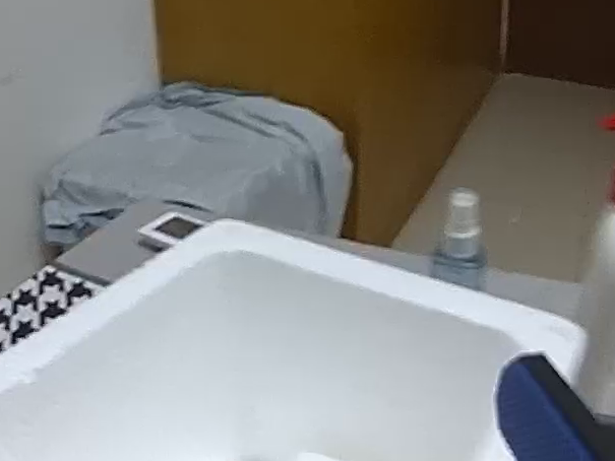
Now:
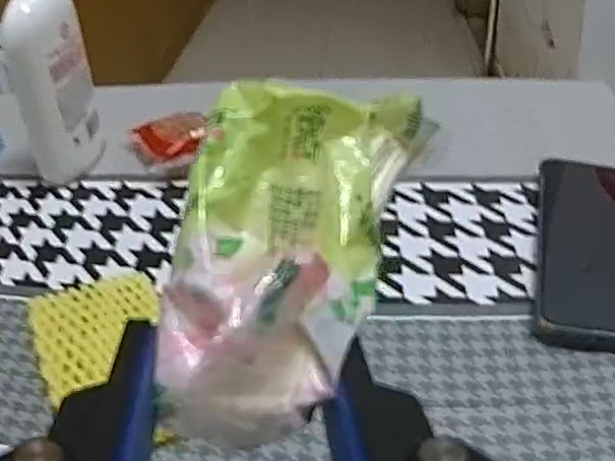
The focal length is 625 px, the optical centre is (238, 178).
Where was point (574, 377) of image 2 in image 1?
out of view
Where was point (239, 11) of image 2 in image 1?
[500, 130]
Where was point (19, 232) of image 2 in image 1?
out of view
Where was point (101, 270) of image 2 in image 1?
out of view
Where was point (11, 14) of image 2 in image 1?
out of view
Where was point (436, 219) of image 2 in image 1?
out of view
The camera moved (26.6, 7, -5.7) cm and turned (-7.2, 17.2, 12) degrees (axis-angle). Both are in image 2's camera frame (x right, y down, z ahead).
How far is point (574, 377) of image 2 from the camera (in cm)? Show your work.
In image 1: out of view, so can't triangulate
Depth ≈ 26.7 cm
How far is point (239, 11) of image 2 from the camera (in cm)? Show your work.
In image 1: (500, 130)
Lens distortion: too large to triangulate
Depth ≈ 302.1 cm
